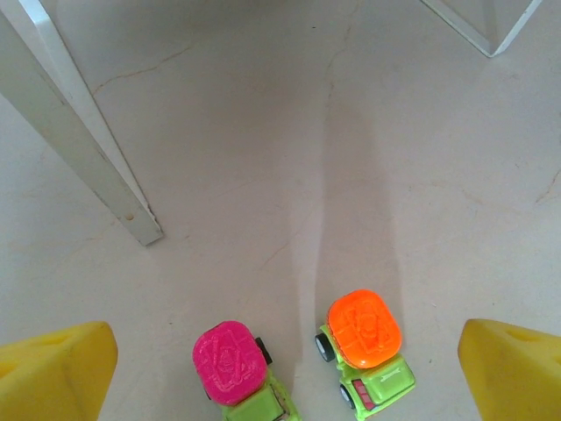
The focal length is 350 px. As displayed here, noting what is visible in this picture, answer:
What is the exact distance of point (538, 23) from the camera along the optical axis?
28.4 cm

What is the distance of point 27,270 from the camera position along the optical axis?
176mm

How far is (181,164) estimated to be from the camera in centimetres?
20.8

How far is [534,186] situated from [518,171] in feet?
0.04

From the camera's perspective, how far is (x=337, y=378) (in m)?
0.16

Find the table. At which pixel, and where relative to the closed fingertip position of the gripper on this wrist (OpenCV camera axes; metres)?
[263, 132], offset (-0.013, -0.085, 0.128)

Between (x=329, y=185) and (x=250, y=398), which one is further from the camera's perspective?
(x=329, y=185)

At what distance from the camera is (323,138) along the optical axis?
22.2cm

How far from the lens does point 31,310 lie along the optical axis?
0.551ft

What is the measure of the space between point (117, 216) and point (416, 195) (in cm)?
16.4

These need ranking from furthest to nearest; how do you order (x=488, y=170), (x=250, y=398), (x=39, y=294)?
(x=488, y=170), (x=39, y=294), (x=250, y=398)

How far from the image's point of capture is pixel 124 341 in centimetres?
16.4

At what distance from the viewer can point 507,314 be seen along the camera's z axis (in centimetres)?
17.8

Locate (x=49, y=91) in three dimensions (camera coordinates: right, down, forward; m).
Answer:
(-0.062, -0.032, 0.092)

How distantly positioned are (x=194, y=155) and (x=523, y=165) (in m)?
0.21

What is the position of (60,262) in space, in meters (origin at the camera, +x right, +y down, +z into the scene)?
(-0.116, 0.028, 0.179)

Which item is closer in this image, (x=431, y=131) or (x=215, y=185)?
(x=215, y=185)

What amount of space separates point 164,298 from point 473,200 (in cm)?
18.6
